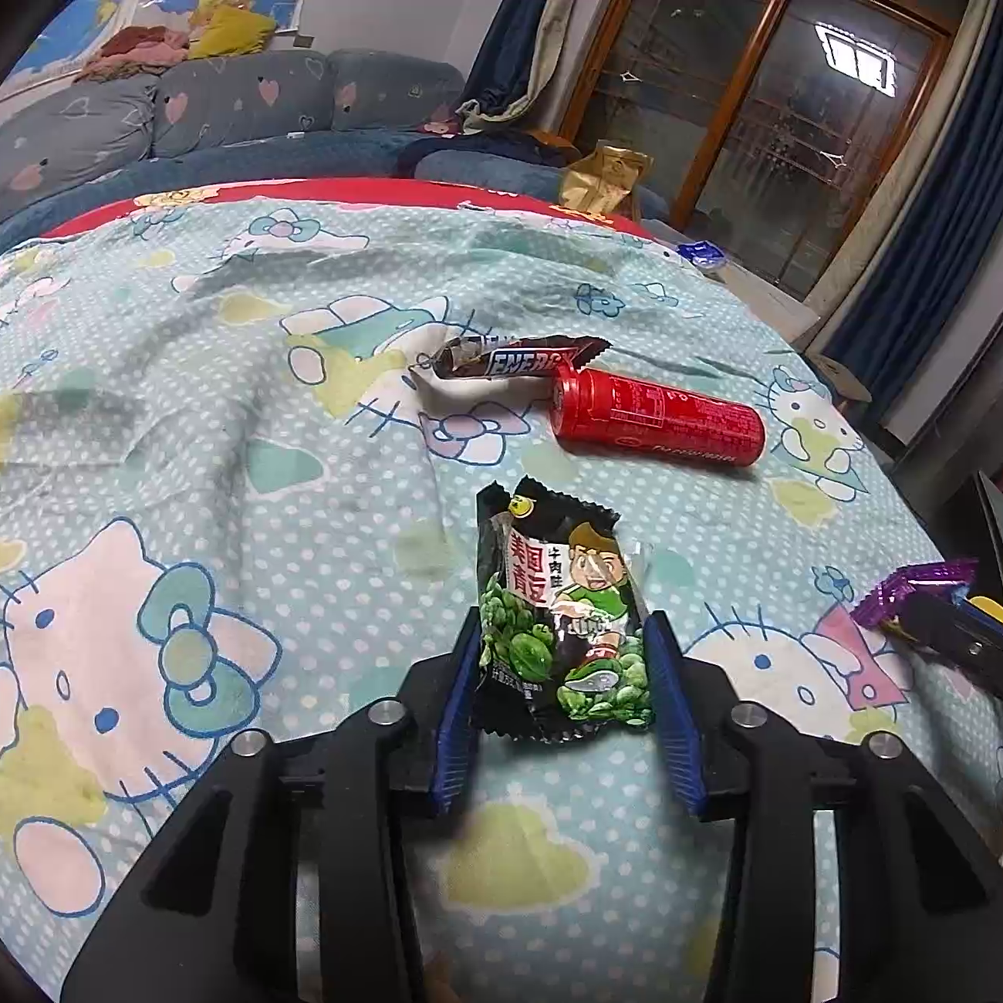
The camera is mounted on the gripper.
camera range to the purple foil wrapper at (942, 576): 15.2 centimetres
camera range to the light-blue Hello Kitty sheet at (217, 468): 10.9 centimetres
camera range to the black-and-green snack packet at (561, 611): 11.9 centimetres
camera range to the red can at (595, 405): 17.5 centimetres
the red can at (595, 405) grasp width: 2.7 centimetres
